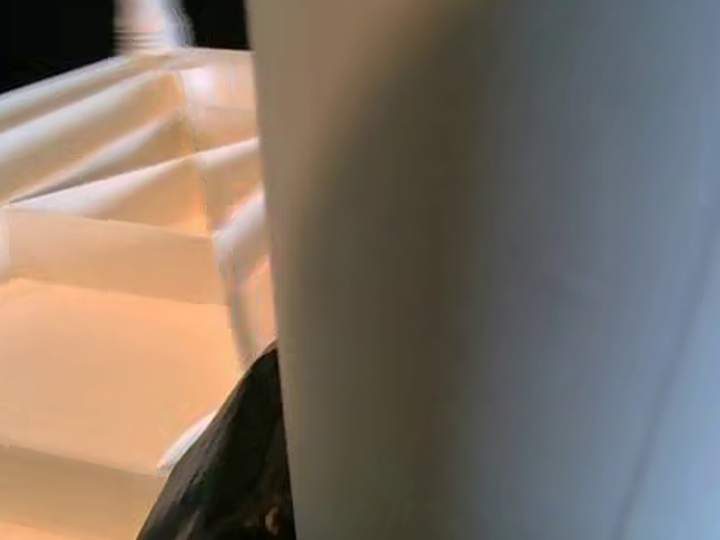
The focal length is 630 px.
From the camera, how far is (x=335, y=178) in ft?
0.168

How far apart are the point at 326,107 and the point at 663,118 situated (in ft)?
0.083

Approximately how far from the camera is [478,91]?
0.044m

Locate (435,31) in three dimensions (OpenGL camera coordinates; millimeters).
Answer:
(5, 17, -44)

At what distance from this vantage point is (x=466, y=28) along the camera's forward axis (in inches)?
1.68

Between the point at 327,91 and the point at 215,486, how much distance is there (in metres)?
0.040

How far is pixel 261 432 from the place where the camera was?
2.62 inches

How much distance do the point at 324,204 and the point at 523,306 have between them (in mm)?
19

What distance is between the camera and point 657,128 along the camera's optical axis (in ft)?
0.138

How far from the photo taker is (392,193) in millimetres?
49

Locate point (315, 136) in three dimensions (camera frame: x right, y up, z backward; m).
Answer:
(-0.004, 0.011, -0.051)

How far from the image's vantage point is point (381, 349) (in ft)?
0.179

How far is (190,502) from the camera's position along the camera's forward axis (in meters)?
0.062

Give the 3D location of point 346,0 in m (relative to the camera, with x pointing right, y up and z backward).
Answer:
(-0.001, 0.020, -0.046)

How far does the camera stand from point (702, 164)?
0.043 meters

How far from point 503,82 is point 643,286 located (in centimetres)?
1.9

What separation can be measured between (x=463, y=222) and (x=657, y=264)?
0.015 meters
